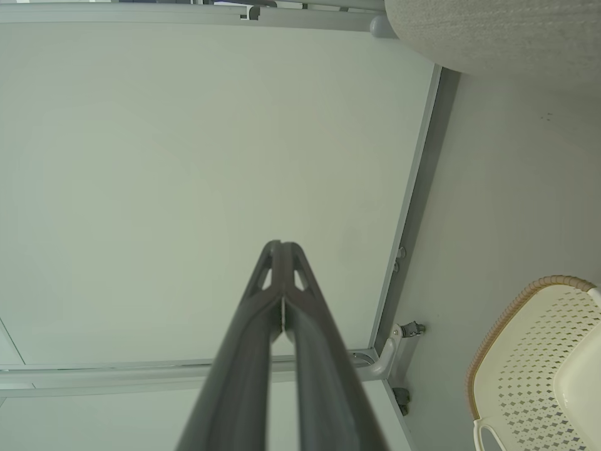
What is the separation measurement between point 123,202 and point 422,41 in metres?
0.701

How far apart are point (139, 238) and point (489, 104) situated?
33.87 inches

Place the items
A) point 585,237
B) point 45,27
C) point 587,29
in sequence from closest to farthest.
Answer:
point 587,29 < point 585,237 < point 45,27

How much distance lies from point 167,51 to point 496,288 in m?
0.815

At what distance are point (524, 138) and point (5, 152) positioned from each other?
1065mm

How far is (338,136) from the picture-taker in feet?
2.390

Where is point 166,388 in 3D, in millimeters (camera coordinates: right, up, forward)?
(-399, -491, 881)

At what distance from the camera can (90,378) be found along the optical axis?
0.893 m

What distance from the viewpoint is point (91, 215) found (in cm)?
72.2

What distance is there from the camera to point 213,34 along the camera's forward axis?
596 mm

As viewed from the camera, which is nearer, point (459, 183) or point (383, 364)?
point (459, 183)

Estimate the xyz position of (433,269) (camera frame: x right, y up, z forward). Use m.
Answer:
(0.350, -0.117, 0.843)

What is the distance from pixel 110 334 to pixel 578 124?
1204mm

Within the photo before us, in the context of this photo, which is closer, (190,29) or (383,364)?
(190,29)

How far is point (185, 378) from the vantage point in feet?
3.008

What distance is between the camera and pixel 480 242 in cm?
67.8

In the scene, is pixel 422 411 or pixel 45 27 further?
pixel 422 411

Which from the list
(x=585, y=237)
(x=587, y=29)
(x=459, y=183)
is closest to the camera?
(x=587, y=29)

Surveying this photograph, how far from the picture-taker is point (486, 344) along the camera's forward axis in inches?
18.12

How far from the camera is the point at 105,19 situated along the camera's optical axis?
55.3 cm

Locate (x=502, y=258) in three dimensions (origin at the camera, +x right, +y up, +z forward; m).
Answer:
(0.388, -0.064, 0.622)

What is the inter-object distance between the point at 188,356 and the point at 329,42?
0.995 m

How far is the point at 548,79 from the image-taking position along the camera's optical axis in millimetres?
229
